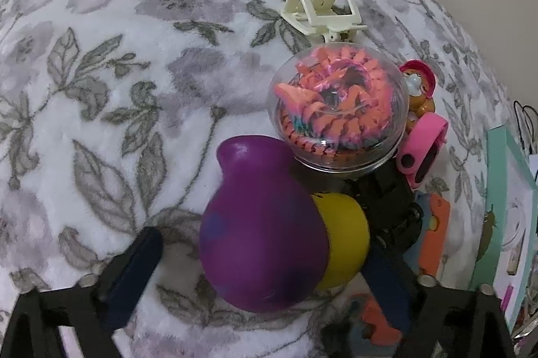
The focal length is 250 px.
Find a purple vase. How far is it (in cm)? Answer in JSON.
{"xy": [264, 246], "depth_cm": 7.1}
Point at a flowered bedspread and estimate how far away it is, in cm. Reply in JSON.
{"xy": [121, 37], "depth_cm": 12.7}
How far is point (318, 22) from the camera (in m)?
0.137
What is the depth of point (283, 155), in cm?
9.5
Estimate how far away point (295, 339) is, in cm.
11.6
